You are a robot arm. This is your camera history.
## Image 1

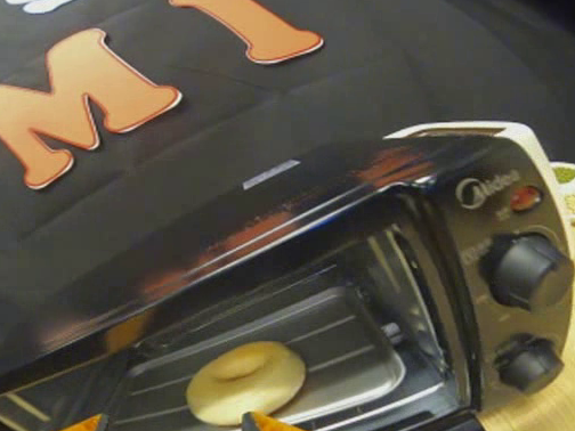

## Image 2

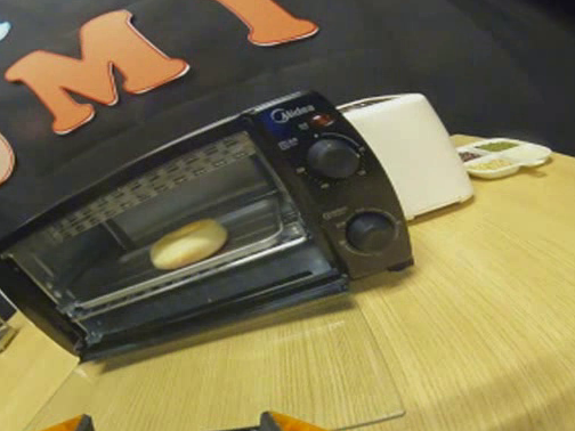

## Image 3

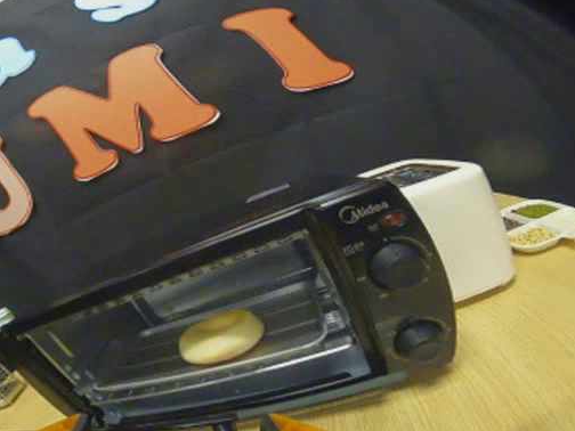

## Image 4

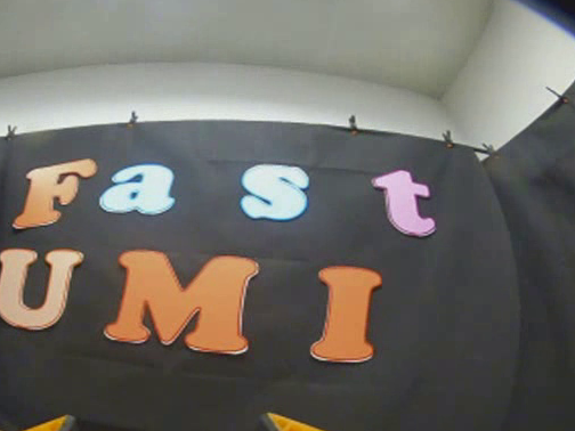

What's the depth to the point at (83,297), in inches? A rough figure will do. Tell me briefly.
31 in from the camera.
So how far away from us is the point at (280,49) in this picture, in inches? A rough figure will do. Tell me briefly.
71 in or so.
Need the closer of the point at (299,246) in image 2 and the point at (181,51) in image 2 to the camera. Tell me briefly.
the point at (299,246) in image 2
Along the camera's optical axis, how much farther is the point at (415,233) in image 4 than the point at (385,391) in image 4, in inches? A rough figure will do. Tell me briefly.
by 8 in
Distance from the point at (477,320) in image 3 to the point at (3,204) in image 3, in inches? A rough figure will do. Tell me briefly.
Approximately 38 in.
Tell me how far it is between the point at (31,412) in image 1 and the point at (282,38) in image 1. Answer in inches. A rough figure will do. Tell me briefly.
Close to 27 in.
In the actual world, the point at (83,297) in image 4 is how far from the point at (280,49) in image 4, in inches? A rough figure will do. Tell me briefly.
Best guess: 67 in.
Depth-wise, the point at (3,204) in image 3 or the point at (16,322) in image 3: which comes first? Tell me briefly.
The point at (16,322) in image 3, I think.
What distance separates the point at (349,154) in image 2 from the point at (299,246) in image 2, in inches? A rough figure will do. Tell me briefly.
roughly 4 in
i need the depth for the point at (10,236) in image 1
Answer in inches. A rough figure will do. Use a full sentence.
The camera is 23 in from the point at (10,236) in image 1.
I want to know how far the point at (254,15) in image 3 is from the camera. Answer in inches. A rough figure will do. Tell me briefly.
Depth: 26 in.
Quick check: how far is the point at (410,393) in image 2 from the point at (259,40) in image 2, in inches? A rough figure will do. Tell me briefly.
approx 29 in
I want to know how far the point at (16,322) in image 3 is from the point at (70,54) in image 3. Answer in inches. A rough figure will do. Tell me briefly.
Approximately 28 in.
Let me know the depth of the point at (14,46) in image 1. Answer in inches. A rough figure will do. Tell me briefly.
It's 19 in away.
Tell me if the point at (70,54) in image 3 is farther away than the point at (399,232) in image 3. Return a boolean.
true
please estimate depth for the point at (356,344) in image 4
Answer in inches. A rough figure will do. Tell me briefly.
It's 32 in away.
